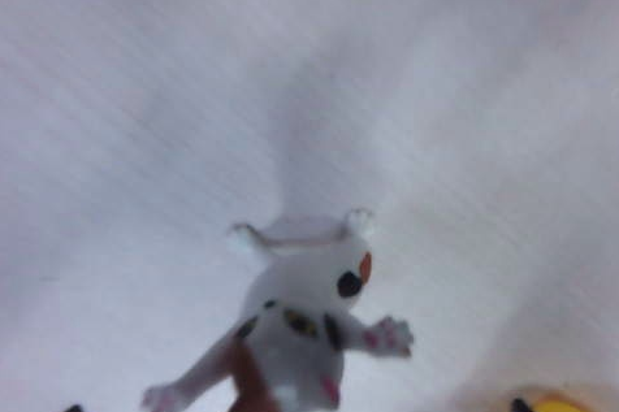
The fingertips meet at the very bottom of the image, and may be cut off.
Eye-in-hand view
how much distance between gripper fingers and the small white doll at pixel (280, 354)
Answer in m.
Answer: 0.010
